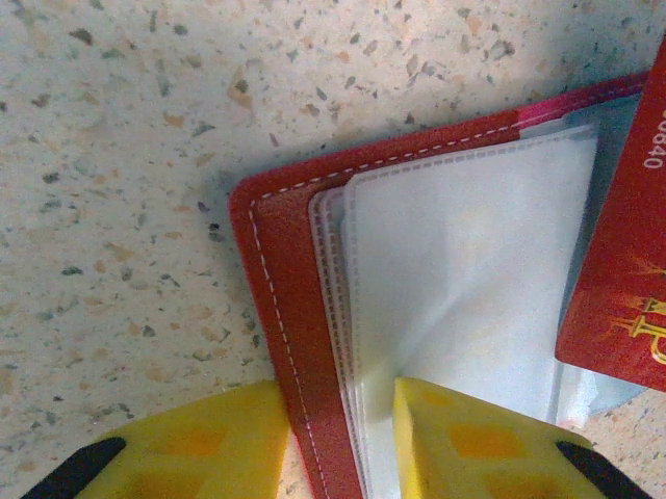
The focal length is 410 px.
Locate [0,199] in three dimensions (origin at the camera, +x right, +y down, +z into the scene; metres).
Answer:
(-0.051, -0.008, 0.061)

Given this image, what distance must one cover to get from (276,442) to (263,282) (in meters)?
0.03

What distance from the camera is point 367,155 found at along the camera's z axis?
0.07 m

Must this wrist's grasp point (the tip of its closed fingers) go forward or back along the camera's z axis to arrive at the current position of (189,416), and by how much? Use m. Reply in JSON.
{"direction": "back", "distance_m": 0.022}

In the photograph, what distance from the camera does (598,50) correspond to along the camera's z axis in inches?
3.53

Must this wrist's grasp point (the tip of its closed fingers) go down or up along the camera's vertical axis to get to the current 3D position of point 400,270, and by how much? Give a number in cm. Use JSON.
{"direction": "up", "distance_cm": 3.0}

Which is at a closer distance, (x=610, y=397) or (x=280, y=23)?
(x=280, y=23)

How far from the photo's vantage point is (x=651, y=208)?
3.01 inches

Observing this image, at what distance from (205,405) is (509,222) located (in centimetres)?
7.0

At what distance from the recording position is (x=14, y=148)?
0.195 ft

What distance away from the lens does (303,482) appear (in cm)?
10.3

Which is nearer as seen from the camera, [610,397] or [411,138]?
[411,138]

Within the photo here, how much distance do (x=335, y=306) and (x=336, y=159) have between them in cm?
2.8

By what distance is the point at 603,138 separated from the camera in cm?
8.7

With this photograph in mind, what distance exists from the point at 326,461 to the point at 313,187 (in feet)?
0.21

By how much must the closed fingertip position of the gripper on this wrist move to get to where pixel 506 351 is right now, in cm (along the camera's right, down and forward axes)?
(4.1, -0.9, 0.5)

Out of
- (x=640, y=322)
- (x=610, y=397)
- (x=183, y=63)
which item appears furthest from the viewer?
(x=610, y=397)

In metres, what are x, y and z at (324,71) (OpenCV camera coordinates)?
(-0.002, -0.031, 0.071)

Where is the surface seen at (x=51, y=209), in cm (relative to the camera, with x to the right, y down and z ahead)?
(-4.5, -0.6, 6.4)

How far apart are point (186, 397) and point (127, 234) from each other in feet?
0.12

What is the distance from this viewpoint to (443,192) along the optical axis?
0.08 m

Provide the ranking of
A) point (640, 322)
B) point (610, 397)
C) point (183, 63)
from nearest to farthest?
point (183, 63), point (640, 322), point (610, 397)

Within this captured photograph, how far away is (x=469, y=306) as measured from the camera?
0.287 ft

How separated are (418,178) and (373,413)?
54 mm

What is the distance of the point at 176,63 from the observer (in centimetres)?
6.3

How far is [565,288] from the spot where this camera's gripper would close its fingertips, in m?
0.06
